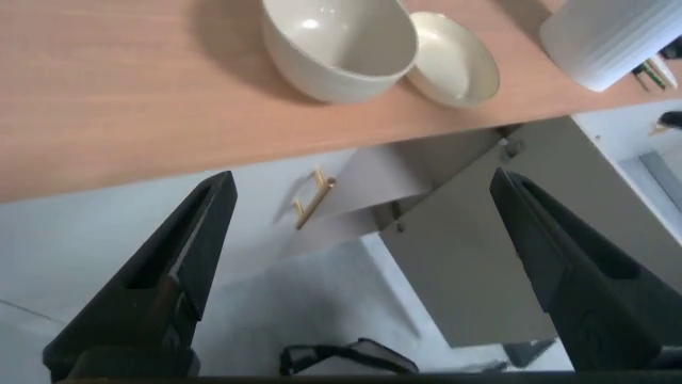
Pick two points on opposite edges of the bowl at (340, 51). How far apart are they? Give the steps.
True size ~ 12.8 cm
Edge pixels: (269, 51), (416, 51)
Size in pixels = 416 - 269 = 147 px
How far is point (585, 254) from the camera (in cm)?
8.5
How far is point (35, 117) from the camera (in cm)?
21.9
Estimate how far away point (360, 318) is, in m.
1.08
